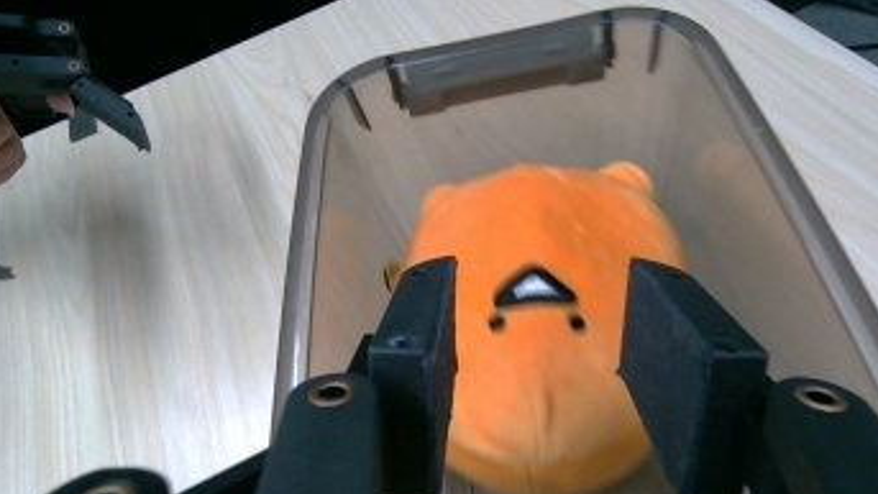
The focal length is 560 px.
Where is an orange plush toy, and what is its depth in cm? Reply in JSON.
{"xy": [543, 229], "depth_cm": 20.0}
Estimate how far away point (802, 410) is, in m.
0.065
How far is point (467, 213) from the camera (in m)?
0.216
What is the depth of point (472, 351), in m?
0.181
